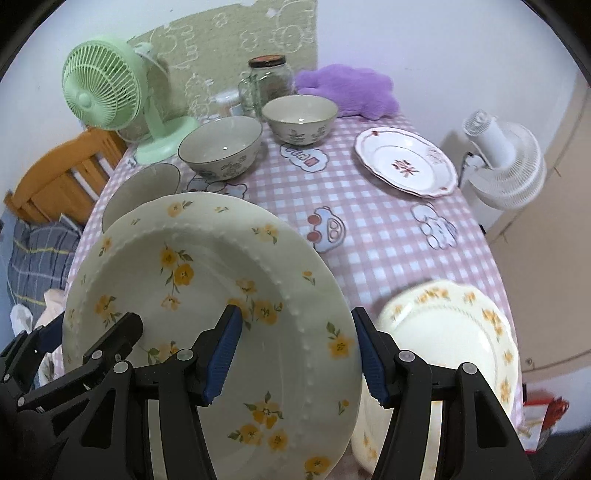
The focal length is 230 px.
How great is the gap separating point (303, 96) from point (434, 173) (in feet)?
0.879

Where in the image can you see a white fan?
[506,163]

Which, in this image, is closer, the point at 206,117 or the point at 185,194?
the point at 185,194

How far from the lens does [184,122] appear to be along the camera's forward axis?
0.417 metres

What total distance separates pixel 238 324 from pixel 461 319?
21.8 cm

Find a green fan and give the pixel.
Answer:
[103, 89]

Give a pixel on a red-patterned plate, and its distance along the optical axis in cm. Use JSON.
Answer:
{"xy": [405, 161], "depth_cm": 32.9}

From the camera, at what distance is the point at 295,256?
109 millimetres

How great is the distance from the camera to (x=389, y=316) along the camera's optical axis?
17.7 cm

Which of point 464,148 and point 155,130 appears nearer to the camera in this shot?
point 155,130

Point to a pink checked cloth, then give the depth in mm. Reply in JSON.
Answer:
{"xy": [369, 240], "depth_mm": 263}

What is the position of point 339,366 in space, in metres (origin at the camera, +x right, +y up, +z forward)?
(0.020, -0.049, 0.088)

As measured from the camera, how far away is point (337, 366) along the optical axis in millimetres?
89

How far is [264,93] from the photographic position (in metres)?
0.356

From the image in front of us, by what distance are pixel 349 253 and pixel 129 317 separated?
22.5 cm

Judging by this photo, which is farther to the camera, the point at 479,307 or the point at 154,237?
the point at 479,307

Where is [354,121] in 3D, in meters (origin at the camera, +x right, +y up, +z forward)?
(0.127, 0.273, 0.404)

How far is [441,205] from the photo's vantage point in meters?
0.288

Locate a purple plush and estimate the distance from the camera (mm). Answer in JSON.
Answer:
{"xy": [347, 91], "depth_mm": 364}

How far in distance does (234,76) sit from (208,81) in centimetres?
6.4

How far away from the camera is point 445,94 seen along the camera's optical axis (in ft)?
1.340

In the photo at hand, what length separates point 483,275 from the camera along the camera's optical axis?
0.228 meters
